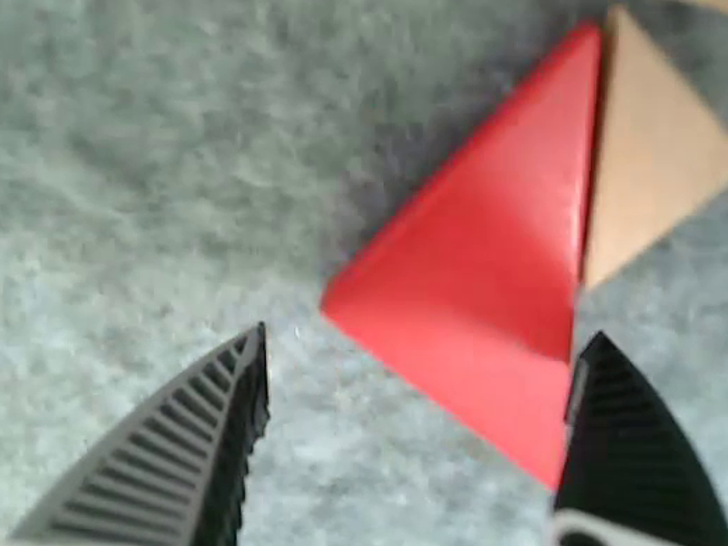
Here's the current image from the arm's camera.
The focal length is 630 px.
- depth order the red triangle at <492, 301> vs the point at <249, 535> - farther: the point at <249, 535>
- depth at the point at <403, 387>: 15 centimetres
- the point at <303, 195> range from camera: 13 centimetres
